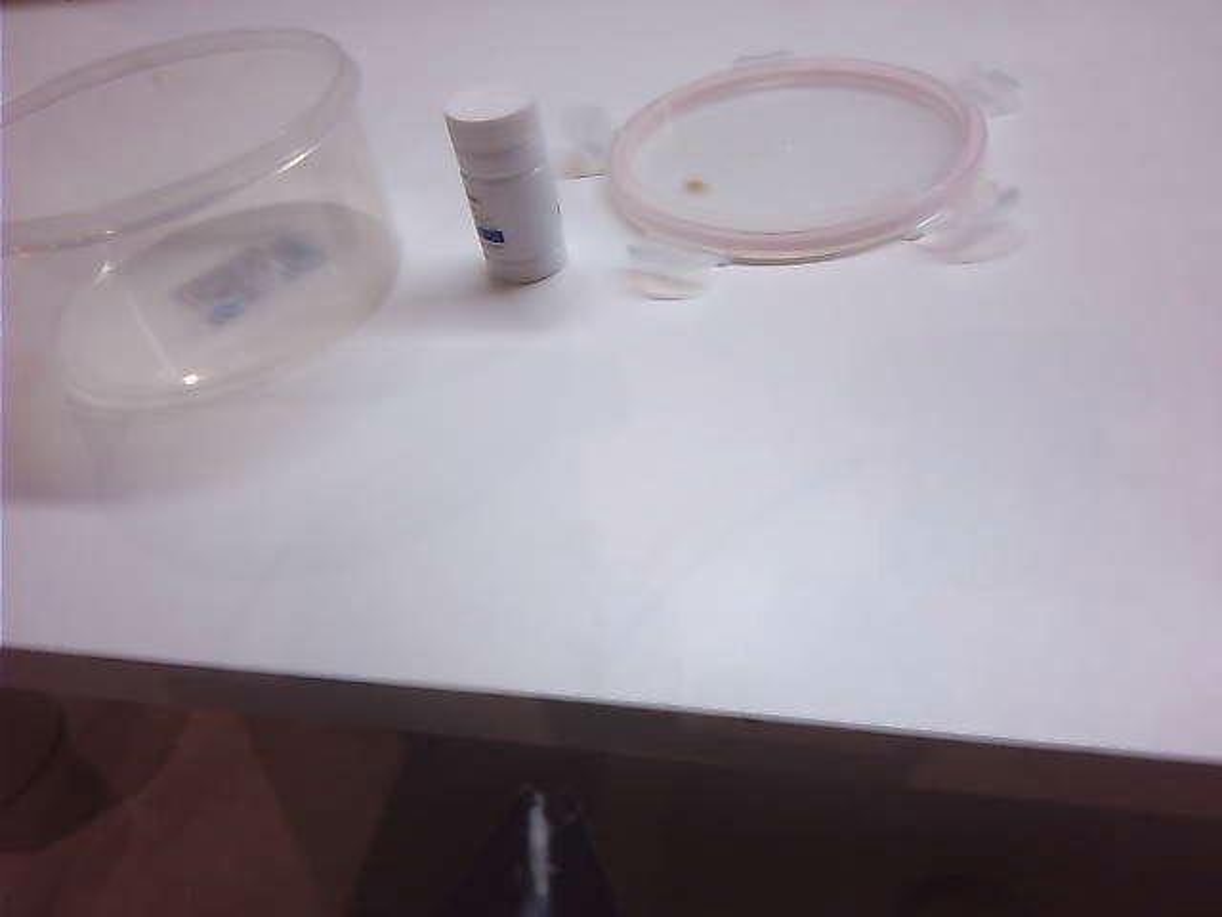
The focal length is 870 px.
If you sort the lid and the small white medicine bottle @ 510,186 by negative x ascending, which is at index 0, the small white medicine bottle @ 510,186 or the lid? The lid.
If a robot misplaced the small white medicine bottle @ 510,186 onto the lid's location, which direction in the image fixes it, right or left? Left.
